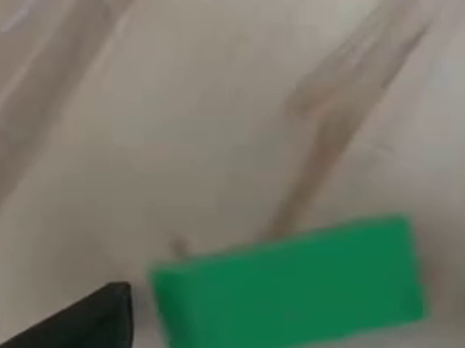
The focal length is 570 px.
Okay, and how long is the small green eraser near (266, 297), in cm?

approx. 4.9 cm

depth of the small green eraser near (266, 297)
Answer in cm.

approx. 10.3 cm

Find the true width of the small green eraser near (266, 297). Answer in cm.

approx. 2.0 cm

